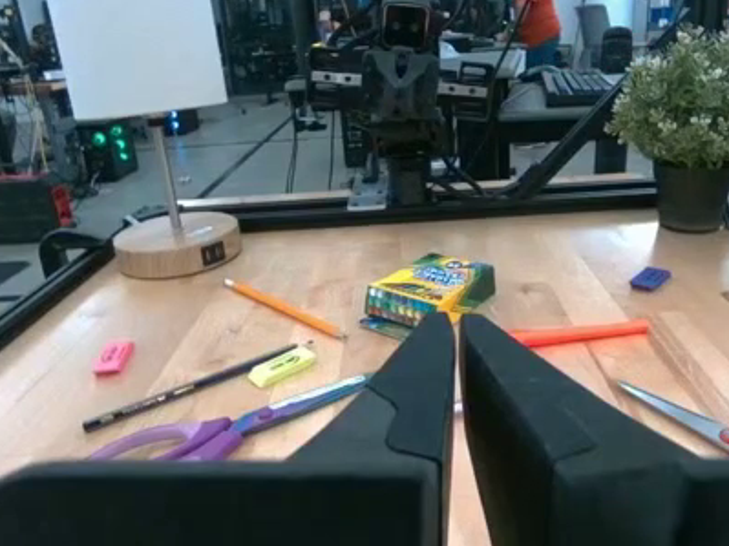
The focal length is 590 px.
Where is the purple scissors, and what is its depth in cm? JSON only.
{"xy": [212, 437], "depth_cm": 36.7}
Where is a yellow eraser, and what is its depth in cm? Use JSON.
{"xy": [285, 364], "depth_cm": 44.8}
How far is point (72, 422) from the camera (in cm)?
40.1
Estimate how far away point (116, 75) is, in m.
0.570
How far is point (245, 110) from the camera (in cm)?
564.4
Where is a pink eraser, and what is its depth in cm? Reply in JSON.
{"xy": [116, 353], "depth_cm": 47.5}
